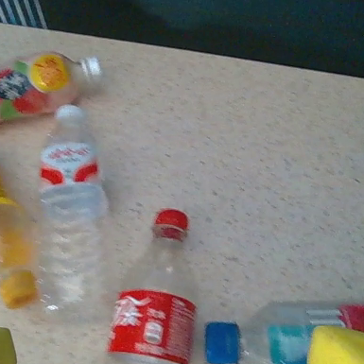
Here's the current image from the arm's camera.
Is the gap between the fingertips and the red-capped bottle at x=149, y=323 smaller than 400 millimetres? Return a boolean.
true
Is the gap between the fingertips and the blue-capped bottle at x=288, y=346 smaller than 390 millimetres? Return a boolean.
true
